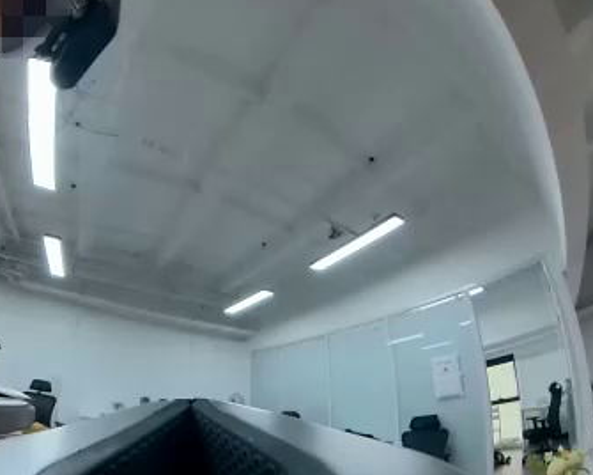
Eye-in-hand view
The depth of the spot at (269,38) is 2.02 m.
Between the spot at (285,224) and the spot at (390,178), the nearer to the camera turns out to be the spot at (390,178).
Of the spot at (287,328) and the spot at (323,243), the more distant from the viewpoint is the spot at (287,328).
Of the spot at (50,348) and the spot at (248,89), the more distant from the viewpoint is the spot at (50,348).
